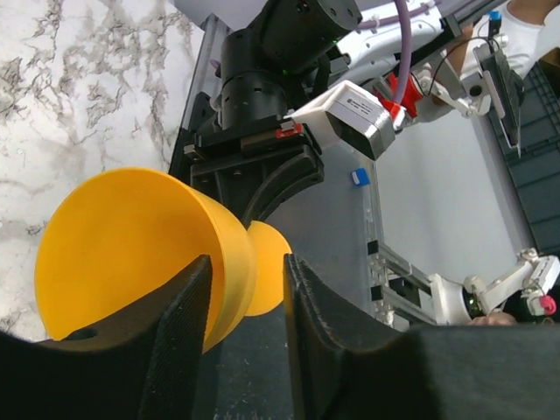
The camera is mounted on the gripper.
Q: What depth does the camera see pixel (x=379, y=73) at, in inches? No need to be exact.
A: 20 inches
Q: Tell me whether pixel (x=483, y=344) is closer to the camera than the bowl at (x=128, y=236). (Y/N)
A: Y
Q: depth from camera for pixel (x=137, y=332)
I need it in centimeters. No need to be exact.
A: 7 centimeters
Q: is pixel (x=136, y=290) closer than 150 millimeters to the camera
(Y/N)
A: N
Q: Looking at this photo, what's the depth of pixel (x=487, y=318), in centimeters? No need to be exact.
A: 93 centimeters
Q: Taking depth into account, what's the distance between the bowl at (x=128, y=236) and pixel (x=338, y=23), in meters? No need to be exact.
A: 0.21 meters
